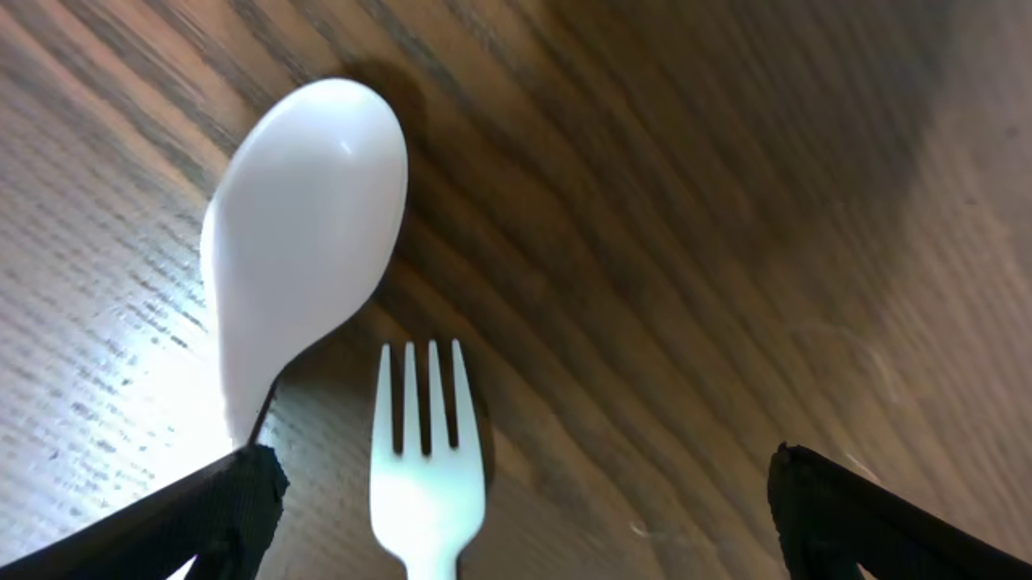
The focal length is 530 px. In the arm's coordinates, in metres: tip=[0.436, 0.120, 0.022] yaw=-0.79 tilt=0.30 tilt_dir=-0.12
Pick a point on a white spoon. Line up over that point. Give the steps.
White spoon: pixel (302, 218)
Spot straight below the gripper: (484, 396)
Error right in the image ≈ -0.036 m
Error up in the image ≈ 0.044 m
Image right, in the arm's axes = (cos(yaw), sin(yaw)) = (cos(-0.79), sin(-0.79)) = (0.704, -0.710)
Image up, in the arm's axes = (-sin(yaw), cos(yaw)) = (0.710, 0.704)
Move = error right · image right + error up · image up = -0.036 · (0.704, -0.710) + 0.044 · (0.710, 0.704) = (0.006, 0.057) m
Goal = tip + move = (0.436, 0.120) + (0.006, 0.057) = (0.442, 0.177) m
Distance to move = √(0.006² + 0.057²) = 0.057 m
Lined up before the move (within 0.02 m)? 0.057 ≥ 0.02, so no
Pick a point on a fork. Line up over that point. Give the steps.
Fork: pixel (424, 485)
Spot straight below the gripper: (484, 396)
Error right in the image ≈ -0.015 m
Error up in the image ≈ -0.019 m
Image right, in the arm's axes = (cos(yaw), sin(yaw)) = (cos(-0.79), sin(-0.79)) = (0.704, -0.710)
Image up, in the arm's axes = (-sin(yaw), cos(yaw)) = (0.710, 0.704)
Move = error right · image right + error up · image up = -0.015 · (0.704, -0.710) + (-0.019) · (0.710, 0.704) = (-0.024, -0.003) m
Goal = tip + move = (0.436, 0.120) + (-0.024, -0.003) = (0.412, 0.117) m
Distance to move = √((-0.024)² + (-0.003)²) = 0.024 m
Lined up before the move (within 0.02 m)? 0.024 ≥ 0.02, so no
